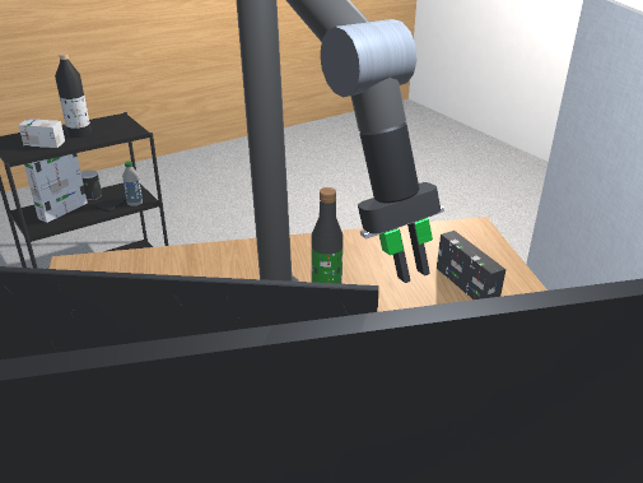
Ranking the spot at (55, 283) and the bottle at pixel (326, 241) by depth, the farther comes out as the bottle at pixel (326, 241).
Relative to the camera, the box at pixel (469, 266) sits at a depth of 4.2 ft.
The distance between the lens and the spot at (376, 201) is 2.3 ft.
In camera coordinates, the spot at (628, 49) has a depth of 4.0 ft.
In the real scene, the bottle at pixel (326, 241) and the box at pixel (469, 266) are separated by 1.0 ft, point to point.
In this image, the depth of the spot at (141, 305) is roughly 2.1 ft.
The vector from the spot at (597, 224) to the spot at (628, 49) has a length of 1.2 ft.
